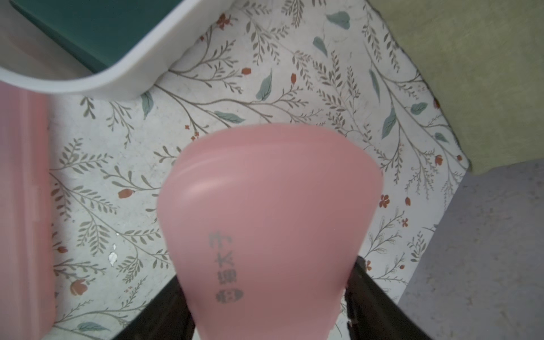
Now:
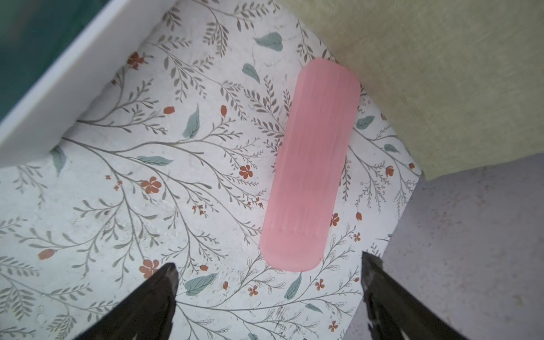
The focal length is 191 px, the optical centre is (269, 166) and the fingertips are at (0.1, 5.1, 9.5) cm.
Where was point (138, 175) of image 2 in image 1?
[213, 129]
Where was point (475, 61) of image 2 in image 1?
out of view
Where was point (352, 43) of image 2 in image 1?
[425, 21]
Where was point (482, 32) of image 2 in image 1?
out of view
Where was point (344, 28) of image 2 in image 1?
[422, 5]
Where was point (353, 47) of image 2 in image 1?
[424, 26]
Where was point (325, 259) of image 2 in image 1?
[373, 240]
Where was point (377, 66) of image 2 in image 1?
[450, 45]
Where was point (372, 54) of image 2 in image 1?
[445, 33]
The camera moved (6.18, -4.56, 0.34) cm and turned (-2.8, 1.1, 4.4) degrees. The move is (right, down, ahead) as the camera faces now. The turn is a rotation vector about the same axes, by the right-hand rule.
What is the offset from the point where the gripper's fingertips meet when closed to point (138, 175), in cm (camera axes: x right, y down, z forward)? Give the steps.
In image 1: (213, 129)
Lens distortion: small
Without the rotation = (213, 129) rotated by (2.8, -1.1, -4.4) degrees = (205, 124)
Shift in x = 205 - 138 = 67 px
Pixels from centre = 205 - 269 = -64 px
Depth = (focal length · move right - pixels from centre · move ahead) / shift = (191 · 6.18 - (-64) · 0.34) / 67 = (1180.38 - (-21.76)) / 67 = 1202.14 / 67 = 17.9 cm
Right of the camera = (x - centre x) · depth / focal length = (138 - 269) · 17.9 / 191 = -12.3 cm
Down from the camera = (y - centre y) · depth / focal length = (175 - 166) · 17.9 / 191 = 0.8 cm
Offset = (right, down, depth) - fingertips = (-12.3, 0.8, 17.9) - (0.1, 5.1, 9.5) = (-12.4, -4.3, 8.4) cm
Is that point where the fingertips would close? no
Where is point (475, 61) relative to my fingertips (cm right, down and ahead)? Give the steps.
In image 1: out of view, so can't triangulate
Depth ≈ 14.2 cm
Right of the camera ≈ 15.4 cm
Down from the camera ≈ -7.3 cm
Offset = (right, down, depth) - fingertips = (15.4, -7.3, 14.2) - (0.1, 5.1, 9.5) = (15.3, -12.4, 4.7) cm
Is that point where the fingertips would close? no
